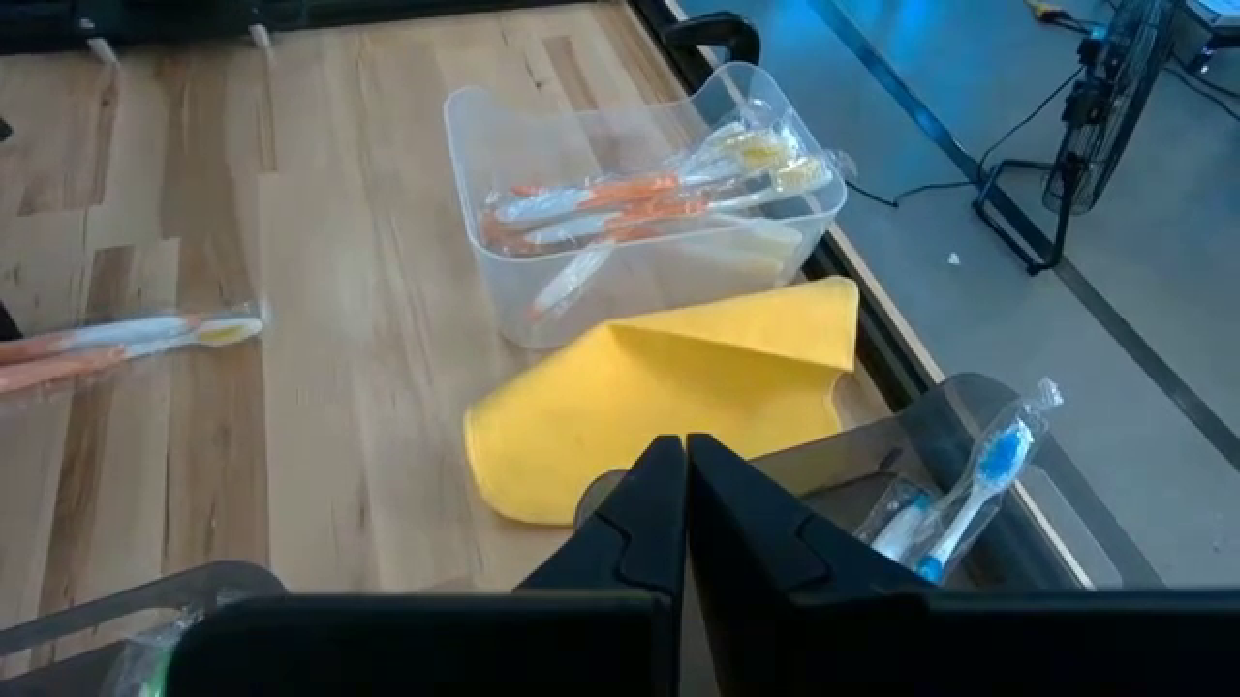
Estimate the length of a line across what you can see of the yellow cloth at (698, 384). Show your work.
Actual size ≈ 20.2 cm
Edge pixels: (472, 463), (855, 331)
Apparent size = √((855 − 472)² + (463 − 331)²) = 405 px
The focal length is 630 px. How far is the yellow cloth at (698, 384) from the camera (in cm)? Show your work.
Distance from the camera = focal length × actual size ÷ apparent size = 630 × 20.2 ÷ 405 = 31.4 cm
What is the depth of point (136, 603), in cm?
19.1
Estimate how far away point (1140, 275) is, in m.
1.75
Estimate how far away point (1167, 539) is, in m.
1.29
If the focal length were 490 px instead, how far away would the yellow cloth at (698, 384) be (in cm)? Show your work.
Distance from the camera = focal length × actual size ÷ apparent size = 490 × 20.2 ÷ 405 = 24.4 cm
